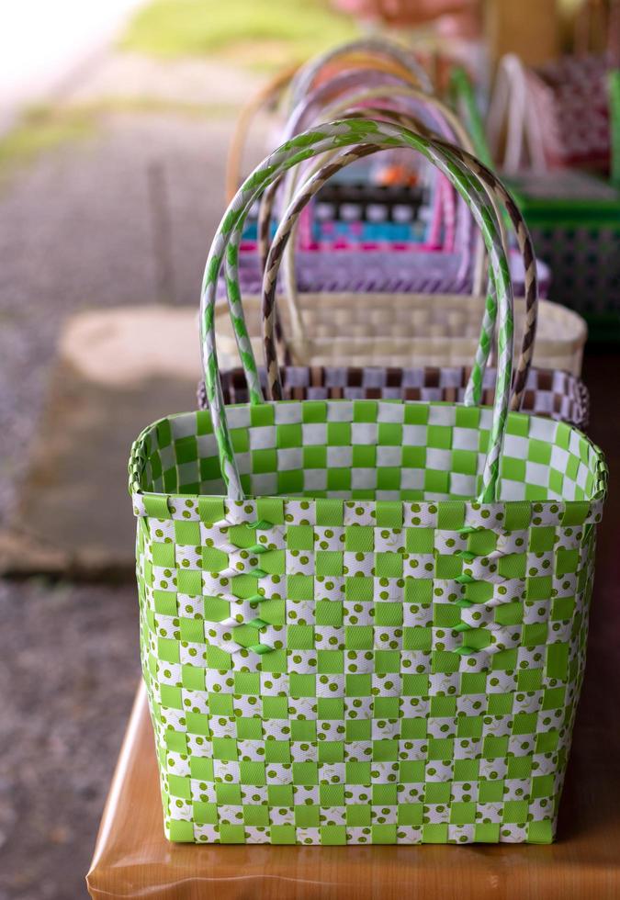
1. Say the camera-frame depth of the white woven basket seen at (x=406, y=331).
122.6 centimetres
